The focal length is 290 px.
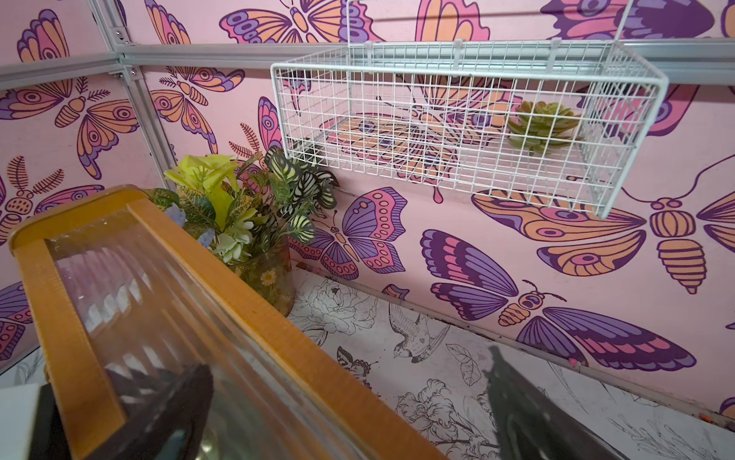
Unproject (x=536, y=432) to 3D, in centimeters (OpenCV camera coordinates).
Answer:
(4.2, 4.7, 7.8)

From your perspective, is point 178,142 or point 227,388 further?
point 178,142

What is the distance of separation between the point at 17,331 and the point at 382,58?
0.79 m

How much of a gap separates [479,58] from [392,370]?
0.41 metres

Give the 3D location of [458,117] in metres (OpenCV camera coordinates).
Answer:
(0.119, -0.140, 0.386)

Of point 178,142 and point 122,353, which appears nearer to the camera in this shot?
point 122,353

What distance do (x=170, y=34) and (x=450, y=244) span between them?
24.16 inches

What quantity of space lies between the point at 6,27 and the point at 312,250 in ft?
2.01

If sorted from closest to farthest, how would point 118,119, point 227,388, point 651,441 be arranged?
point 227,388 → point 651,441 → point 118,119

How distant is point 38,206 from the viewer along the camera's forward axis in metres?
0.48

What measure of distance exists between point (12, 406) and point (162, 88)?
644mm

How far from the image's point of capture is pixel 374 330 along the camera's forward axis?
1.696 feet

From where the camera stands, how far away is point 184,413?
8.0 cm

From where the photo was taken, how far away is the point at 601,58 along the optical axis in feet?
0.90

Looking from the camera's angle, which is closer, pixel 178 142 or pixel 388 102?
pixel 388 102

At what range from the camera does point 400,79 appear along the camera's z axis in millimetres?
386

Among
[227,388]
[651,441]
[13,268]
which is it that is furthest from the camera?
[13,268]

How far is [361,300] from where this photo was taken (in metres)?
0.57

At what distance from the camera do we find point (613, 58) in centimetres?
25.8

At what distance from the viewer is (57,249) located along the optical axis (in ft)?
0.75

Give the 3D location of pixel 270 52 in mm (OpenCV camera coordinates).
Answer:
(-140, -237, 391)

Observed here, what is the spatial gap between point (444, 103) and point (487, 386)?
38.5 centimetres

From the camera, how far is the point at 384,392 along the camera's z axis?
1.441ft
